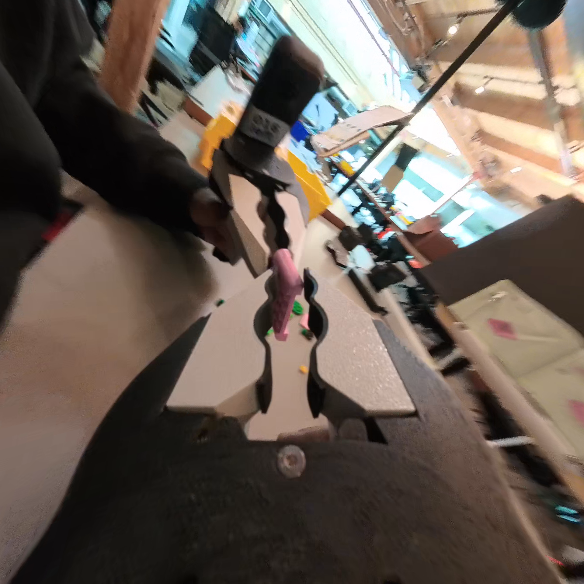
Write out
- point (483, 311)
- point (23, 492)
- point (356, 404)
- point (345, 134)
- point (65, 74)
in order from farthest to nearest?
1. point (345, 134)
2. point (483, 311)
3. point (65, 74)
4. point (23, 492)
5. point (356, 404)

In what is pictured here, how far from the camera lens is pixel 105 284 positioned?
0.207m

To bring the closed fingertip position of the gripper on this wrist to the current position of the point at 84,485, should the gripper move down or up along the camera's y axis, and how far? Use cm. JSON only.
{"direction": "down", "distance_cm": 5.4}

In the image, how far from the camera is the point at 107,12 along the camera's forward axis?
1520mm

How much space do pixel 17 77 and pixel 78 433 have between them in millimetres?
233

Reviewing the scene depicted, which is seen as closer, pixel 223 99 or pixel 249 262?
pixel 249 262

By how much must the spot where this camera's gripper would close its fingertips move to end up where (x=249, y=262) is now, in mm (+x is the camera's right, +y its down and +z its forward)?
(-30, -7, 21)

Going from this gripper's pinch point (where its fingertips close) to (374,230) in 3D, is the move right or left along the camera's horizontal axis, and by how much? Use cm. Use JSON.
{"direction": "right", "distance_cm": 113.9}

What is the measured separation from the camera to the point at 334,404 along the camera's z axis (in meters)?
0.070

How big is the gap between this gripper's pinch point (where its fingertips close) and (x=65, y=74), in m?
0.317

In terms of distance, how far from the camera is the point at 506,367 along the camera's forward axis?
36.4 cm

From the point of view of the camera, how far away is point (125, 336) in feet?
0.626

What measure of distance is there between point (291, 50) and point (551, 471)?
95.61 inches

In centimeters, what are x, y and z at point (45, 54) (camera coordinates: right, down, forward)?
(-17.6, -16.9, 17.5)

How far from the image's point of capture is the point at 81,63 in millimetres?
264

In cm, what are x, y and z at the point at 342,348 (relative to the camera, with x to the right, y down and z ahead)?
(1.7, 1.9, 8.1)

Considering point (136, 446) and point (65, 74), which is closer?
point (136, 446)

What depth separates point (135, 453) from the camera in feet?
0.179

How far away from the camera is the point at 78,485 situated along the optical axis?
5.0 cm

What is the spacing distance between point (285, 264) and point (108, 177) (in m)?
0.247

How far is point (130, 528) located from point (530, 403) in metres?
0.463

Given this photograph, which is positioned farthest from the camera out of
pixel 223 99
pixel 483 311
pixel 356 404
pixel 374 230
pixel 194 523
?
pixel 374 230

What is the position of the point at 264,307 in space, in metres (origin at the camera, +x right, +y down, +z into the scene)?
(-0.011, 0.006, 0.100)

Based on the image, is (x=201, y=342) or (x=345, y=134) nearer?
(x=201, y=342)

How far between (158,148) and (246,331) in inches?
11.72

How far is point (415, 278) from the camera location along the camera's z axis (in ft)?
6.689

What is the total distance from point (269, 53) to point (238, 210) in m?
0.113
